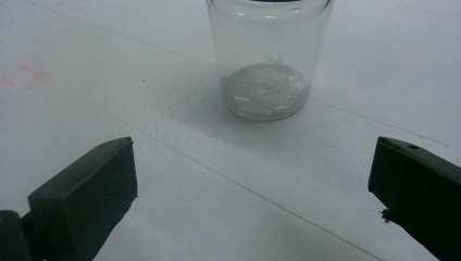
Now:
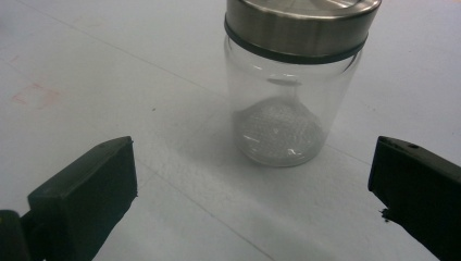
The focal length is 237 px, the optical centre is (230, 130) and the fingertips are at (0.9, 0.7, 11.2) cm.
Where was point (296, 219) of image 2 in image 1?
[285, 163]
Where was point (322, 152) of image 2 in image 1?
[307, 105]
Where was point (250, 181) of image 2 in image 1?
[241, 135]
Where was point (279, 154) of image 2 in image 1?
[268, 110]
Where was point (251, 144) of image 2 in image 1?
[241, 103]
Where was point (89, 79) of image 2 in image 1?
[77, 59]
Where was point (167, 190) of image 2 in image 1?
[162, 149]
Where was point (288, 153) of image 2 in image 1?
[276, 108]
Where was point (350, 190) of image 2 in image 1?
[335, 136]
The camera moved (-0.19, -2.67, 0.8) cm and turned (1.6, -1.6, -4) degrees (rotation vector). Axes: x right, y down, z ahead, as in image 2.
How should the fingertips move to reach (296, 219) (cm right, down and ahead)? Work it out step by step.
Same point in image 1: (285, 163)
Lens distortion: small
With the camera's turn undone = (285, 163) rotated by (-1.6, 1.6, 4) degrees = (290, 174)
Shift in y = 174 - 219 = -45 px
Pixels from centre = 174 - 130 = 44 px
Depth = (focal length × move down - pixels from centre × move ahead) / shift = (237 × (-2.67) - 44 × 0.8) / (-45) = (-632.79 - 35.2) / (-45) = -667.99 / (-45) = 14.8 cm
Right of the camera = (x - centre x) × depth / focal length = (296 - 230) × 14.8 / 237 = 4.1 cm
Down from the camera = (y - centre y) × depth / focal length = (219 - 130) × 14.8 / 237 = 5.6 cm
From the fingertips = (right, down, depth) - fingertips = (4.1, 5.6, 14.8) - (0.9, 0.7, 11.2) = (3.2, 4.9, 3.6) cm
Would the fingertips close on that exact spot? no
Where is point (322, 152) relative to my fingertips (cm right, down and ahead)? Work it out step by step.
Same point in image 1: (307, 105)
Lens distortion: small
With the camera's turn undone = (307, 105) rotated by (-1.6, 1.6, 4) degrees = (316, 117)
Shift in y = 117 - 152 = -35 px
Pixels from centre = 117 - 130 = -13 px
Depth = (focal length × move down - pixels from centre × move ahead) / shift = (237 × (-2.67) - (-13) × 0.8) / (-35) = (-632.79 - (-10.4)) / (-35) = -622.39 / (-35) = 17.8 cm
Right of the camera = (x - centre x) × depth / focal length = (322 - 230) × 17.8 / 237 = 6.9 cm
Down from the camera = (y - centre y) × depth / focal length = (152 - 130) × 17.8 / 237 = 1.7 cm
From the fingertips = (right, down, depth) - fingertips = (6.9, 1.7, 17.8) - (0.9, 0.7, 11.2) = (6.0, 1.0, 6.6) cm
Would the fingertips close on that exact spot? no
